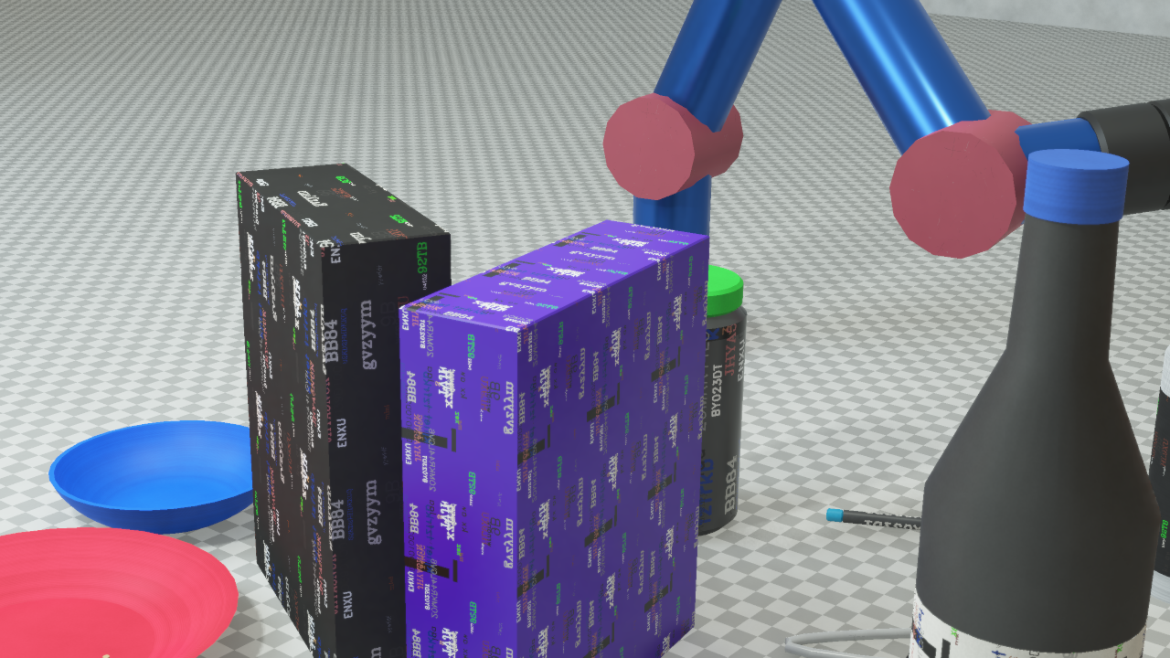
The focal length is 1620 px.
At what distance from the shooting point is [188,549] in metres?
0.85

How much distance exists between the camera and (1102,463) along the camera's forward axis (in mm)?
505

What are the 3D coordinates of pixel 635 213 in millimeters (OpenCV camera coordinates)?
(39, -88, 1237)

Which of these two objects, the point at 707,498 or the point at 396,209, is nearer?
the point at 396,209

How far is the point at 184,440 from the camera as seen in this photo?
1.01 metres

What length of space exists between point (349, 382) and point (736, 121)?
591 millimetres

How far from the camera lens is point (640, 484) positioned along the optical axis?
747mm

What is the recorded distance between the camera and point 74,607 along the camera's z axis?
0.83 m

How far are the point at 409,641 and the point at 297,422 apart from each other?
0.13 m

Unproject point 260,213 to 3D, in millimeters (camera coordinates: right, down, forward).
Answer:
(-157, -56, 785)

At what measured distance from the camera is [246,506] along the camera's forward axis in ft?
3.05

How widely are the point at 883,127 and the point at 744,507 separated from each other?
48.82 inches

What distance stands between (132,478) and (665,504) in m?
0.38

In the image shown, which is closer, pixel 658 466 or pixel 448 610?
pixel 448 610

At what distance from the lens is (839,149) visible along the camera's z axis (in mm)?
1983

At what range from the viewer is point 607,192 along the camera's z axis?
1749mm
